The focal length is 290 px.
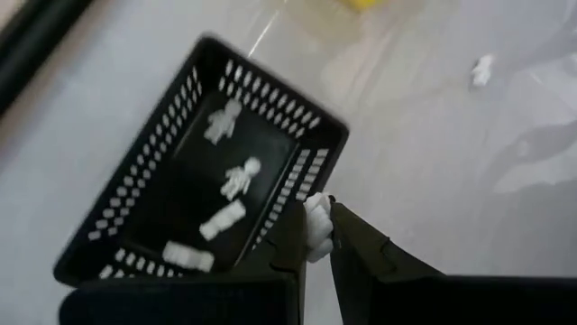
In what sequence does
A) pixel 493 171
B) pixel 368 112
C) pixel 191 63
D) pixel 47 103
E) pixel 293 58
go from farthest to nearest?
pixel 493 171, pixel 368 112, pixel 293 58, pixel 47 103, pixel 191 63

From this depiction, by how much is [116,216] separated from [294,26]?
0.658 ft

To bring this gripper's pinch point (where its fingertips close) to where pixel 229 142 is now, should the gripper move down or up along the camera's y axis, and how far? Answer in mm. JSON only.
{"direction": "up", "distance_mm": 37}

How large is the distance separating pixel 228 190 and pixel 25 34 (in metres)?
0.16

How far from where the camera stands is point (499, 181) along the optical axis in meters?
0.32

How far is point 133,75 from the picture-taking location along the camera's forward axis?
0.21m

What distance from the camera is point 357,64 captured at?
26.9 cm

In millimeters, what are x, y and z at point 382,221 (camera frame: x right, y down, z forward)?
(85, 52, 271)

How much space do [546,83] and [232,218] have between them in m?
0.40

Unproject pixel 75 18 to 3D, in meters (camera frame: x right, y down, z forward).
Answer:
(-0.146, -0.099, 0.196)

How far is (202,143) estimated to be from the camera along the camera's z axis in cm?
21.6

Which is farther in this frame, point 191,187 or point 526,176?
point 526,176

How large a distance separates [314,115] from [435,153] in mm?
160

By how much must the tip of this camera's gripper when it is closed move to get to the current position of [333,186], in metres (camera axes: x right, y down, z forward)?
(0.027, -0.001, 0.147)

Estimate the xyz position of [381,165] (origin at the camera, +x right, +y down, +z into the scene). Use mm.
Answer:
(85, 0, 273)

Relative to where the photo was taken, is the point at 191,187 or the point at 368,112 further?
the point at 368,112

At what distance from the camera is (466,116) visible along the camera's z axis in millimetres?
308

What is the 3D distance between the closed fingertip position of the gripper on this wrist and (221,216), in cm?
11.8

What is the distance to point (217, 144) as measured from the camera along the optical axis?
22.0 cm

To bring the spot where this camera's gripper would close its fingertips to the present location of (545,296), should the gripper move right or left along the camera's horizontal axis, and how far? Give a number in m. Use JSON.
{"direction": "right", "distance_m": 0.021}

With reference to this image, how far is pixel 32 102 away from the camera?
189 millimetres

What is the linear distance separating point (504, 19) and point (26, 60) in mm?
449

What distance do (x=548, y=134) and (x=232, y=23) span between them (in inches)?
15.09

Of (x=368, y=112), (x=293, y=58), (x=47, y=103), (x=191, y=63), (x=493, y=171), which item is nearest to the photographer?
(x=191, y=63)

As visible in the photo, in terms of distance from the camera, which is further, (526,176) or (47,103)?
(526,176)

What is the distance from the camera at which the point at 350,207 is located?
0.26 m

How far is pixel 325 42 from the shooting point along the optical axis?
0.26m
